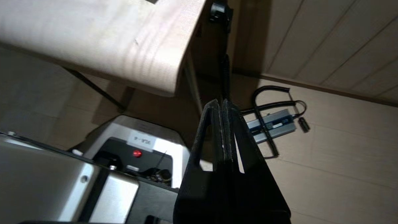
For this photo, is the surface at (128, 133) or the surface at (2, 23) closer to the camera? Return JSON.
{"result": "surface at (2, 23)"}
Estimate how far from the lens the surface at (351, 177) is. Give it in centimeters. Return JSON.
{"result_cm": 99}
The surface at (138, 95) vs the surface at (308, 145): how much deeper into the scene is the first in centimeters? Return JSON.
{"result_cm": 21}
